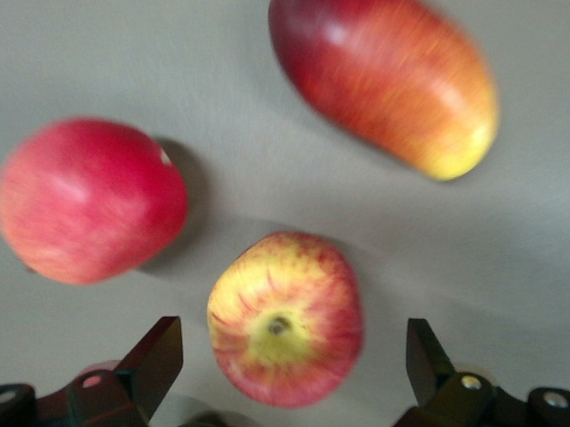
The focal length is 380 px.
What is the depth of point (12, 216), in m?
0.155
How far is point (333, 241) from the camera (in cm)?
21.2
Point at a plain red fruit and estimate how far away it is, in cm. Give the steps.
Position in the image: (92, 200)
Endpoints: (38, 133), (138, 266)
Size in the image = √((138 − 38)² + (266 − 133)²) = 166 px
Physical size ≈ 7.1 cm
Depth = focal length × physical size ÷ size in the image = 380 × 7.1 ÷ 166 = 16.3 cm
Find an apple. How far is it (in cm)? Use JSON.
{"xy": [285, 335], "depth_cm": 15.5}
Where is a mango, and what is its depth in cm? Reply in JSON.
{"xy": [382, 62], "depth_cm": 15.2}
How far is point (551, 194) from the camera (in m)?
0.199
